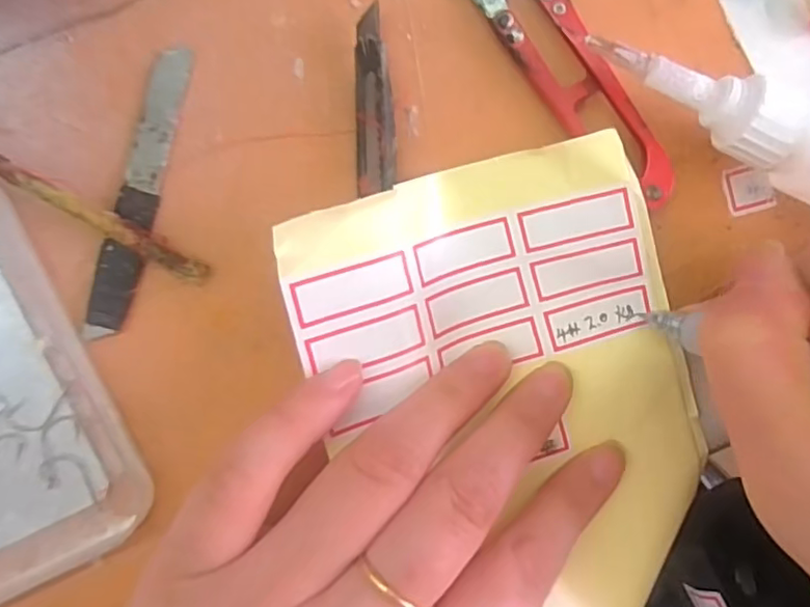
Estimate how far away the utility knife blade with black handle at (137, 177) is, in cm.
16.9
